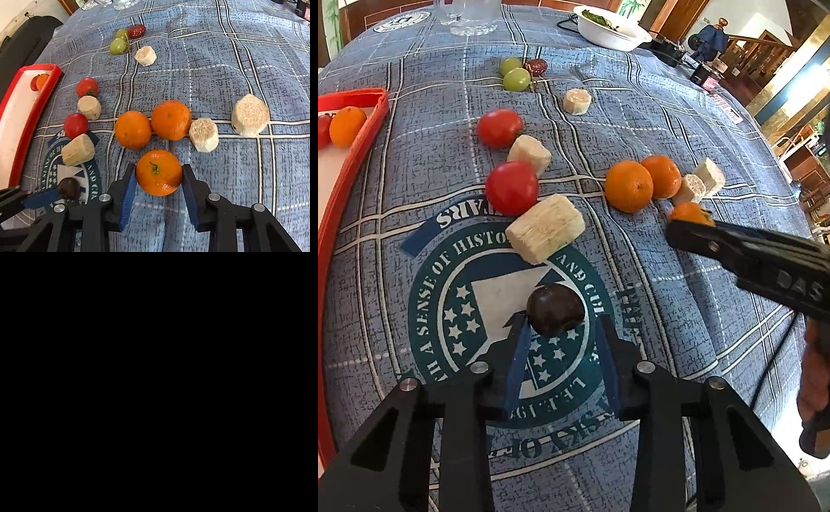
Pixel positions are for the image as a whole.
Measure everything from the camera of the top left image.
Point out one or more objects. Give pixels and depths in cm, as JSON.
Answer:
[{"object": "stemmed orange mandarin", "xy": [159, 173], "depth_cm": 10.1}]

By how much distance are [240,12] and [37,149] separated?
41.3 centimetres

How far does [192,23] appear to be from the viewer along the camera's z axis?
0.699 ft

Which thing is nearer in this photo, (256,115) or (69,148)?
(256,115)

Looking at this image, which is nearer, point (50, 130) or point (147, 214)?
point (147, 214)

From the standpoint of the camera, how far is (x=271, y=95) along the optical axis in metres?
0.137

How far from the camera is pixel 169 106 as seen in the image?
0.133 metres

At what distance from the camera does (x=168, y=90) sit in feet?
0.560

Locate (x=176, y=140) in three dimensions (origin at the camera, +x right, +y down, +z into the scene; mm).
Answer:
(21, 14, 147)

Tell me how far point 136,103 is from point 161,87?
34mm

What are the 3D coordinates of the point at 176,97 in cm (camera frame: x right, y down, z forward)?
(2.3, -3.1, 16.4)

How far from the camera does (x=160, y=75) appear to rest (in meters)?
0.184

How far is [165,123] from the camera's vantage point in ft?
0.428

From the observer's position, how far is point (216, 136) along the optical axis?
0.383 feet

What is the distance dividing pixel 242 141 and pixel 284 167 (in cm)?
5.4

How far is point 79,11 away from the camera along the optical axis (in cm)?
40.7

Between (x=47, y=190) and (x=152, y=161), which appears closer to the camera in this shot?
(x=152, y=161)

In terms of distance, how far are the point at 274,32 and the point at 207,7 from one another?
127mm
